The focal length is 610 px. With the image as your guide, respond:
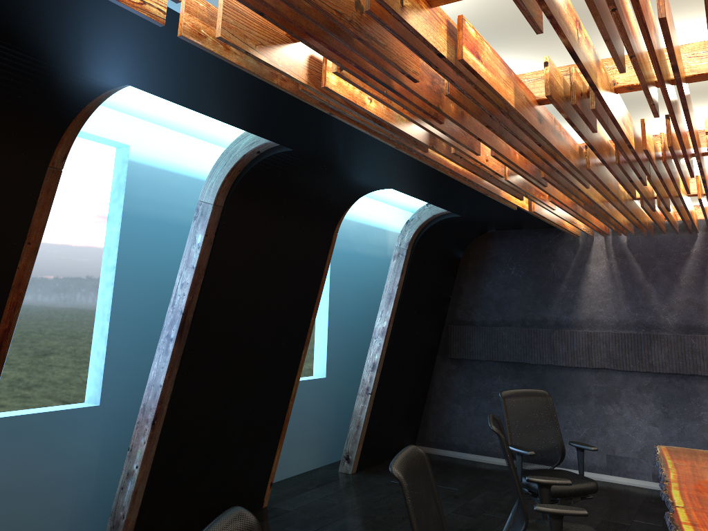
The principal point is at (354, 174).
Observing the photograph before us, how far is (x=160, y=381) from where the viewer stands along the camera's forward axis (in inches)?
181

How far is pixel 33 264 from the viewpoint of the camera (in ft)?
11.8

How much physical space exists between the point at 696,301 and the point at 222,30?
22.5ft

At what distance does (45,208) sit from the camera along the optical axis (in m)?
3.60

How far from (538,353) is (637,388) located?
1.20 metres

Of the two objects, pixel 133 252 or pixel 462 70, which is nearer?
pixel 462 70

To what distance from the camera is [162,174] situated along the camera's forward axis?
19.0 ft

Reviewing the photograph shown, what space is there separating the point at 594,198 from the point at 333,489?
411cm

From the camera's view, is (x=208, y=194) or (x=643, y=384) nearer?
(x=208, y=194)

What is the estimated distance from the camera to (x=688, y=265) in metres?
7.24

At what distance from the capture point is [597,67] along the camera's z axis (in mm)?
2880

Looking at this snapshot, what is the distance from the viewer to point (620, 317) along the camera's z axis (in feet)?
24.7

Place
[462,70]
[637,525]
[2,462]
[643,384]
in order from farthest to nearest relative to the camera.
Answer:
[643,384] > [637,525] > [2,462] > [462,70]

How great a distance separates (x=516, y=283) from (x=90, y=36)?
6841 mm

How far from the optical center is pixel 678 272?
287 inches

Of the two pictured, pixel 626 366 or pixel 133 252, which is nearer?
pixel 133 252

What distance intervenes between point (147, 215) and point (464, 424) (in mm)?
5270

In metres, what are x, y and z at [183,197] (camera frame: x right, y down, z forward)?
(-1.69, 0.23, 6.00)

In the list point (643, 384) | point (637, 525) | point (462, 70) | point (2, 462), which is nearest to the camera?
point (462, 70)

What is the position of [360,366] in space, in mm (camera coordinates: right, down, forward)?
(92, 2676, 8470)

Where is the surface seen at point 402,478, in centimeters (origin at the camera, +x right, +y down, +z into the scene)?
(20, 130, 258)

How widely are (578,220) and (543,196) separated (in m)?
1.22

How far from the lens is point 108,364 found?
5.12 metres
